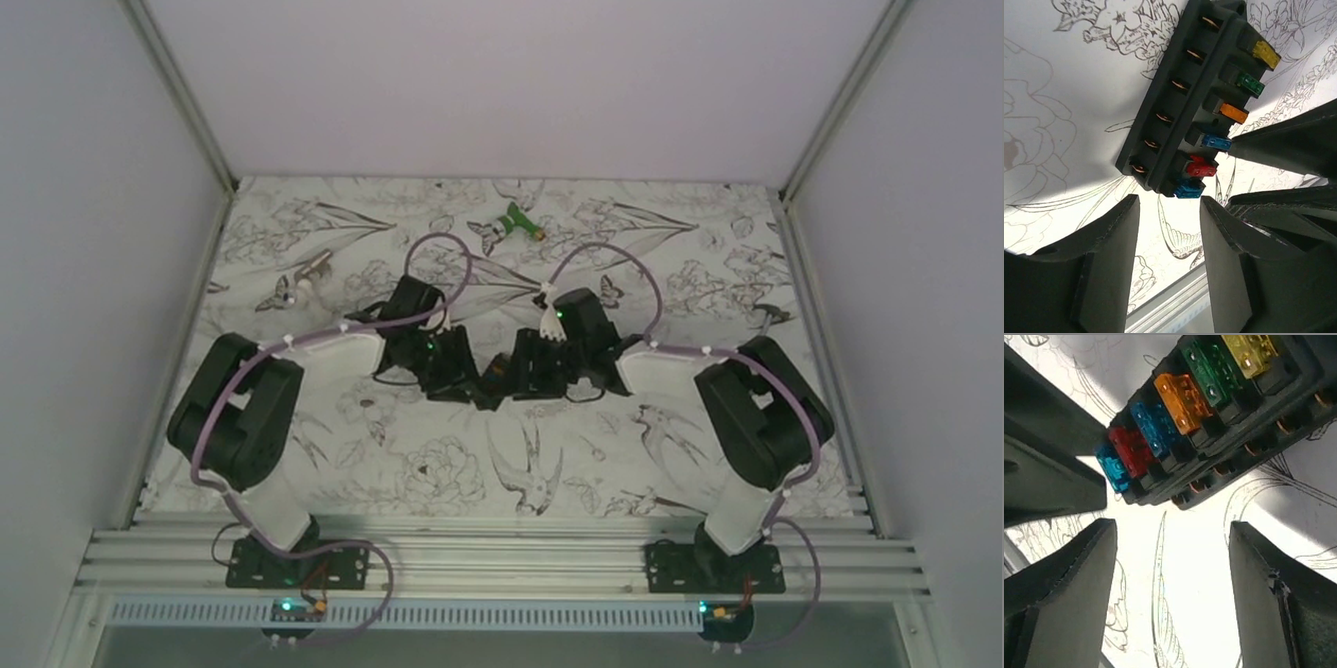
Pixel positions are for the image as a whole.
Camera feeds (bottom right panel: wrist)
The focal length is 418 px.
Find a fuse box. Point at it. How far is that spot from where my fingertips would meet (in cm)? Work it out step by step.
Where the fingertips would meet: pixel (1162, 529), depth ≈ 14.9 cm
Fuse box: pixel (1260, 360), depth ≈ 10.3 cm
Forward = object depth − fingertip depth = 10.3 − 14.9 = -4.6 cm
Right of the fingertips ≈ 2.6 cm
Down from the fingertips ≈ -4.7 cm
Distance = √(forward² + right² + down²) = √((-4.6)² + 2.6² + (-4.7)²) = 7.1 cm
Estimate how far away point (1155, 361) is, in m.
0.18
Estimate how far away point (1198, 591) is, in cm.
20.3
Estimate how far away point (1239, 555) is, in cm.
12.7
